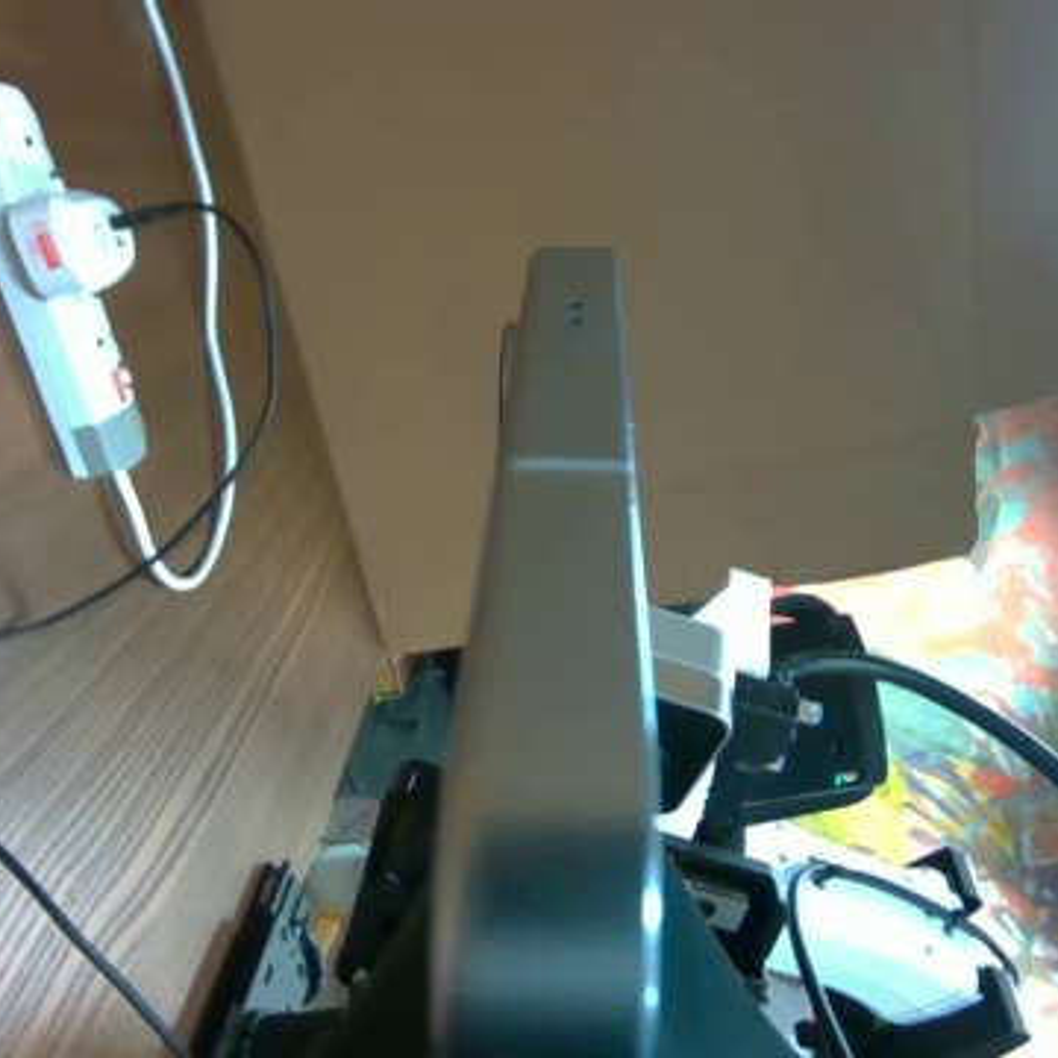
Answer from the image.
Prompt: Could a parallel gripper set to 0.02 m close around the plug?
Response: No.

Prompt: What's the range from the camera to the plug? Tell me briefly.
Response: Close to 0.47 m.

